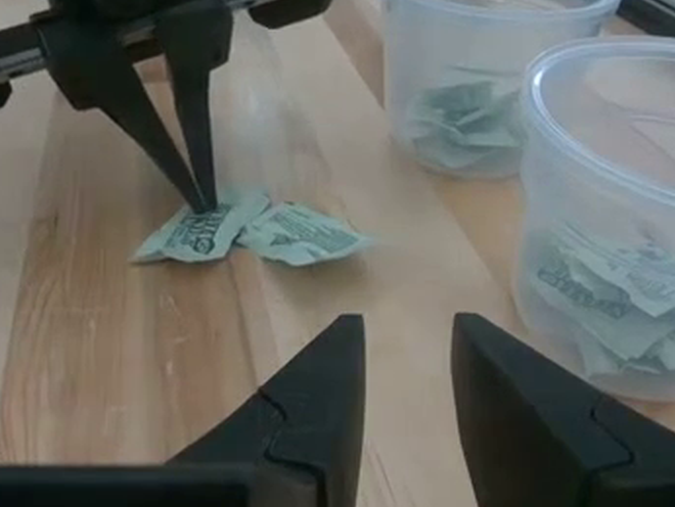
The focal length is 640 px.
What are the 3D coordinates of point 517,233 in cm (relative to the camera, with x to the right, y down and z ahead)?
(7.8, -0.9, 27.5)

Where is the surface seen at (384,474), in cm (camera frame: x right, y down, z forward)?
(1.4, 6.4, 18.8)

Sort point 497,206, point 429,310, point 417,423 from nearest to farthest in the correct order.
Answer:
point 417,423, point 429,310, point 497,206

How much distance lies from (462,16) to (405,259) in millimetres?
97

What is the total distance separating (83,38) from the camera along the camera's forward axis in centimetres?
24.4

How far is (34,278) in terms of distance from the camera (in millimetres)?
247

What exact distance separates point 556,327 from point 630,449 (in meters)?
0.15

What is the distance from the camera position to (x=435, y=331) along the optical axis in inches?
9.13

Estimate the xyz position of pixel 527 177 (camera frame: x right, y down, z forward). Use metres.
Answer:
(0.059, -0.024, 0.197)

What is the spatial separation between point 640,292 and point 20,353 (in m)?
0.20

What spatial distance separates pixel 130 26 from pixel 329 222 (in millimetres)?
112

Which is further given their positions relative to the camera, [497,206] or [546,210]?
[497,206]

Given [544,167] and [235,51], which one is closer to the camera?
[544,167]

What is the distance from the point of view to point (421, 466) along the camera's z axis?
190 mm

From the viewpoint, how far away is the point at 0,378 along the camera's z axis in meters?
0.21

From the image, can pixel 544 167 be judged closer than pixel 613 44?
Yes

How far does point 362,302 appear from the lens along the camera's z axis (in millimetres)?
242

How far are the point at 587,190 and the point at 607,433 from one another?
111 mm

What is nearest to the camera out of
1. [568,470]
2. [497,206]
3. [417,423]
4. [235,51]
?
[568,470]

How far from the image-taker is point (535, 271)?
21.3 cm

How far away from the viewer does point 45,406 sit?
0.665 feet

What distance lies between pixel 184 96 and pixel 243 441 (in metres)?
0.22

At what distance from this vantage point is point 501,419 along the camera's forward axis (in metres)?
0.08
